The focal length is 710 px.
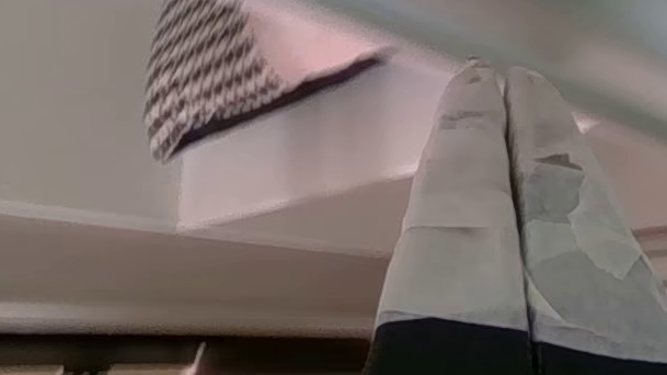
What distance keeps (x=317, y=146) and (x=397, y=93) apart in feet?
0.412

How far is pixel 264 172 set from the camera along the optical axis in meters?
0.792

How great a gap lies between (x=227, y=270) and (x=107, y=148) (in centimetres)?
22.5

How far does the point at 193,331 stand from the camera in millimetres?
1078

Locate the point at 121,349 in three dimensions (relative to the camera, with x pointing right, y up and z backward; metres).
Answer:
(-0.286, -0.219, -1.044)

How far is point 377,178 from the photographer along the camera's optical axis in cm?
64.0

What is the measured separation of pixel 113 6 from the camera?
894 millimetres

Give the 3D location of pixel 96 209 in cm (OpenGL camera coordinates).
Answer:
(-27.0, -2.3, -87.2)

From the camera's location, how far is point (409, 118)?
611 mm

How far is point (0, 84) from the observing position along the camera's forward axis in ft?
2.687

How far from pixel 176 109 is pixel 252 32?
0.166 m

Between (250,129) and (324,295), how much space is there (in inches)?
13.60

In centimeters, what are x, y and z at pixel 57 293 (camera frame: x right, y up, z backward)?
(-30.5, -11.6, -85.9)

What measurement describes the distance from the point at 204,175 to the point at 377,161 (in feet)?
1.063

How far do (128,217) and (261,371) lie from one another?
38.1cm

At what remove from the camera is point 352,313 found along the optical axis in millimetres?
1096

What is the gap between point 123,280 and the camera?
0.903 m

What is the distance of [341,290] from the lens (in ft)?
3.584
